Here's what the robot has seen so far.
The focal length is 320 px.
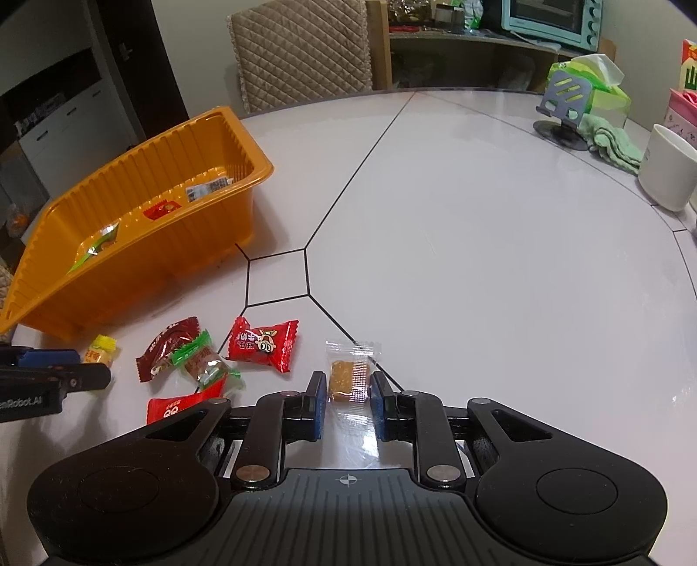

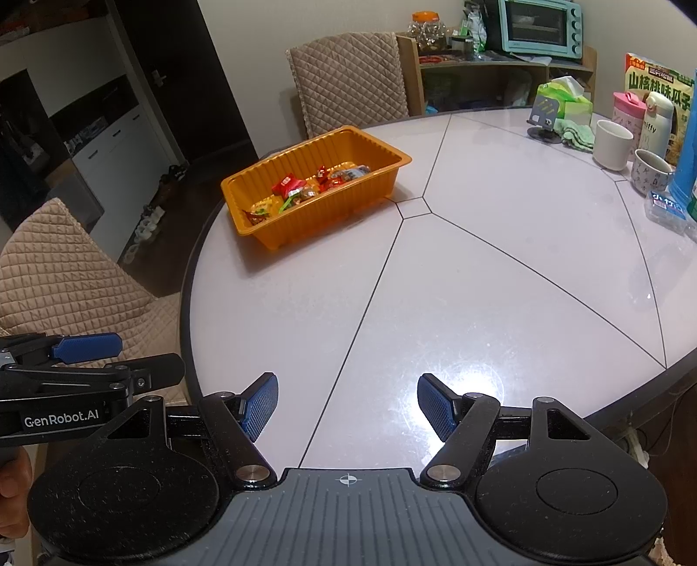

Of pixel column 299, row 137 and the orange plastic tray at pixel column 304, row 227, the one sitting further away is pixel column 299, row 137.
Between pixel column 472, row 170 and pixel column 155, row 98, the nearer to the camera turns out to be pixel column 472, row 170.
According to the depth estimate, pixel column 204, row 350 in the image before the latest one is 185 mm from the camera.
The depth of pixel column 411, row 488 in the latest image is 53 mm.
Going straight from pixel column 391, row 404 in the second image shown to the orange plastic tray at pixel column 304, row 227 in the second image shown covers 289 mm.
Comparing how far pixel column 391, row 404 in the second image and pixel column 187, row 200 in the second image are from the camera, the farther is pixel column 187, row 200 in the second image.
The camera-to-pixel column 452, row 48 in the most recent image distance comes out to 951 mm.
